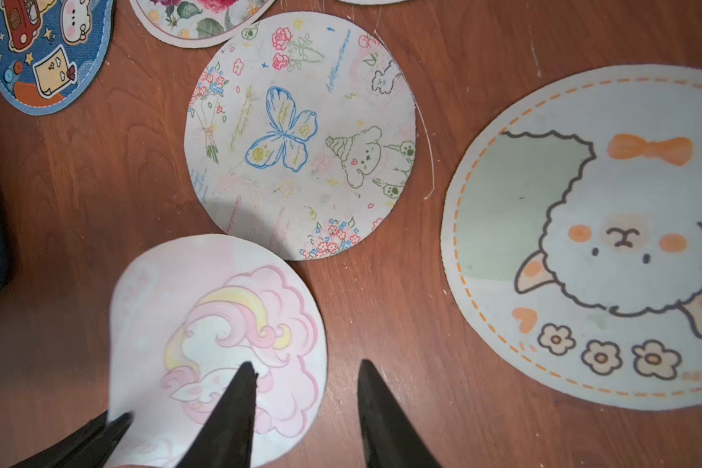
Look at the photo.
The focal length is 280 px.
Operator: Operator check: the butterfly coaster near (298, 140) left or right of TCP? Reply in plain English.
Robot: I'd say left.
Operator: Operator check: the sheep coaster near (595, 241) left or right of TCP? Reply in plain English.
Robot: I'd say right.
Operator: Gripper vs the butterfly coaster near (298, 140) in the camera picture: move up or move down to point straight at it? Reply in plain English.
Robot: Move the hand up.
